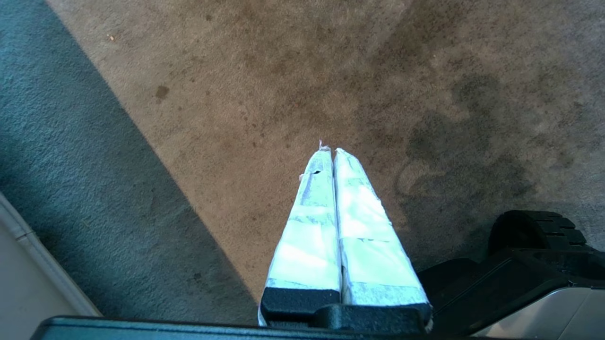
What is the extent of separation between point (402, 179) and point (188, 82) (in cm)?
38.3

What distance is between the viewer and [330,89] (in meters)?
0.479

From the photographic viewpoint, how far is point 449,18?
45.1 cm

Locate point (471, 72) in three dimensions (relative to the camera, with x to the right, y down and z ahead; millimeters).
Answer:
(260, -158, 466)

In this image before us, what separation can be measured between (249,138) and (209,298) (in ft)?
1.019

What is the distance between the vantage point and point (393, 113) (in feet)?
1.588

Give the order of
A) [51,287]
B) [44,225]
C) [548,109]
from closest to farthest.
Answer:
[51,287] → [548,109] → [44,225]

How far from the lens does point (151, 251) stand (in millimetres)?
549

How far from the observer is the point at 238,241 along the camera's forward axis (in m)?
0.540

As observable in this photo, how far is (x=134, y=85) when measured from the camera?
0.488m

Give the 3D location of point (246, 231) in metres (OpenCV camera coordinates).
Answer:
(-0.099, 0.100, 0.535)

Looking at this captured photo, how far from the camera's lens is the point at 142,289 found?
0.565 m

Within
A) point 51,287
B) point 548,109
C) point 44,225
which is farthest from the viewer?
point 44,225

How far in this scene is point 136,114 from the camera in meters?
0.498

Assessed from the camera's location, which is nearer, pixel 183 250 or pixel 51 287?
pixel 51 287

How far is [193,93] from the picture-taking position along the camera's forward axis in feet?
1.601

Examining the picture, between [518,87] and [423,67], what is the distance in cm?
15.2

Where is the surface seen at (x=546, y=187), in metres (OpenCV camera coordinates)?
(0.405, 0.021, 0.501)

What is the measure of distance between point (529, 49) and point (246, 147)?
461 millimetres

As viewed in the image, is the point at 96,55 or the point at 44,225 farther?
the point at 44,225

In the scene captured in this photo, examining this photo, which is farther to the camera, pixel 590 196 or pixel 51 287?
pixel 590 196

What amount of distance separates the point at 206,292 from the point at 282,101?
375mm

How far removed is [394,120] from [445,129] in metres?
0.083
